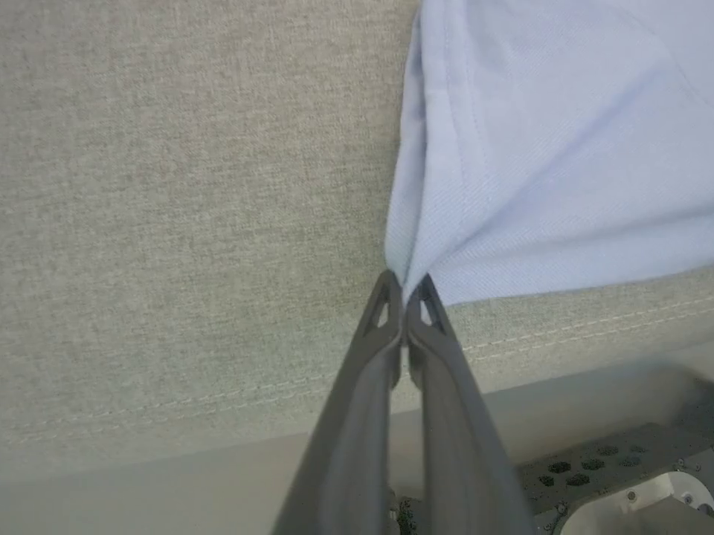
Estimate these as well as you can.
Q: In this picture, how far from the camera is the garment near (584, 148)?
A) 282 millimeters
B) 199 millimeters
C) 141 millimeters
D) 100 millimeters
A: C) 141 millimeters
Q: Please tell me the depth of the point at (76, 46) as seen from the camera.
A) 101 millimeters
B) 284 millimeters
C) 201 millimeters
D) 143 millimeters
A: D) 143 millimeters
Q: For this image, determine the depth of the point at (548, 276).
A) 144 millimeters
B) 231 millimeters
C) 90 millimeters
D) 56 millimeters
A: A) 144 millimeters
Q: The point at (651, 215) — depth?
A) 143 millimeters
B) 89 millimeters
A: A) 143 millimeters
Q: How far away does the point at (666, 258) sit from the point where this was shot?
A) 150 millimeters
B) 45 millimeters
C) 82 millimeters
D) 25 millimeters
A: A) 150 millimeters
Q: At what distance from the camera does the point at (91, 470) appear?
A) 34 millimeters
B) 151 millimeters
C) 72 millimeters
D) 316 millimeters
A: B) 151 millimeters
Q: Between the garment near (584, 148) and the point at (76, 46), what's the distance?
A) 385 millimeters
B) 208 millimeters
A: B) 208 millimeters
